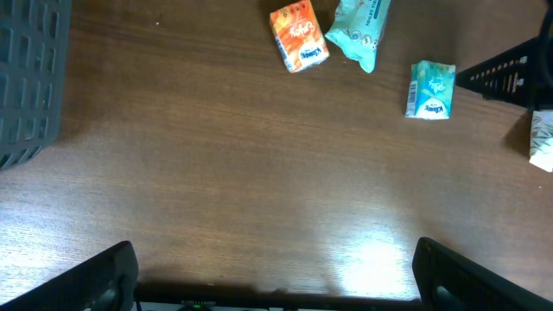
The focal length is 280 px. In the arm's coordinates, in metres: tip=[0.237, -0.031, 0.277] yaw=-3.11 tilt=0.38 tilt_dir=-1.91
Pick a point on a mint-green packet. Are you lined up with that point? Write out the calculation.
Mint-green packet: pixel (433, 74)
Where the gripper would land: (244, 159)
Error right in the picture ≈ 0.249 m
Error up in the picture ≈ 0.117 m
Picture right, in the arm's axes = (cos(yaw), sin(yaw)) = (cos(-3.11), sin(-3.11)) = (-1.000, -0.032)
Picture up, in the arm's axes = (-sin(yaw), cos(yaw)) = (0.032, -1.000)
Move = error right × picture right + error up × picture up = 0.249 × (-1.000, -0.032) + 0.117 × (0.032, -1.000) = (-0.245, -0.125) m
Target = tip + move = (0.237, -0.031) + (-0.245, -0.125) = (-0.008, -0.156) m
Length of the move = √((-0.245)² + (-0.125)²) = 0.275 m
Lined up (within 0.02 m)? 0.275 ≥ 0.02, so no
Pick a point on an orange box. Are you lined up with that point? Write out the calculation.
Orange box: pixel (295, 25)
Where the gripper would land: (244, 159)
Error right in the picture ≈ 0.059 m
Error up in the picture ≈ 0.167 m
Picture right, in the arm's axes = (cos(yaw), sin(yaw)) = (cos(-3.11), sin(-3.11)) = (-1.000, -0.032)
Picture up, in the arm's axes = (-sin(yaw), cos(yaw)) = (0.032, -1.000)
Move = error right × picture right + error up × picture up = 0.059 × (-1.000, -0.032) + 0.167 × (0.032, -1.000) = (-0.054, -0.169) m
Target = tip + move = (0.237, -0.031) + (-0.054, -0.169) = (0.183, -0.200) m
Length of the move = √((-0.054)² + (-0.169)²) = 0.177 m
Lined up (within 0.02 m)? 0.177 ≥ 0.02, so no
